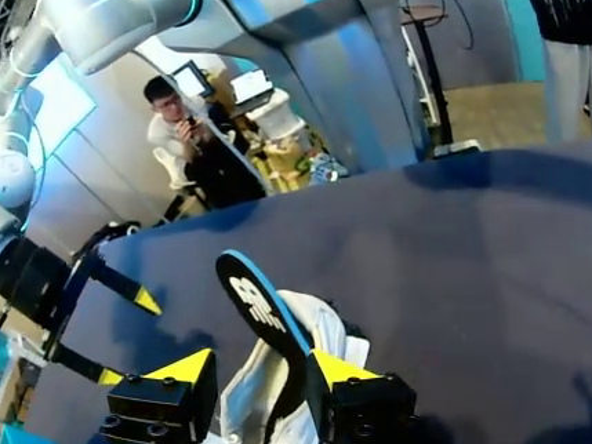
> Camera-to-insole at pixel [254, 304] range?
Approx. 21.7 cm
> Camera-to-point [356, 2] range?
Approx. 46.9 cm
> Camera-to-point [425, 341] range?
Approx. 26.6 cm
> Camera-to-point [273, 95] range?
Approx. 196.8 cm
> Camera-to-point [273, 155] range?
Approx. 191.3 cm
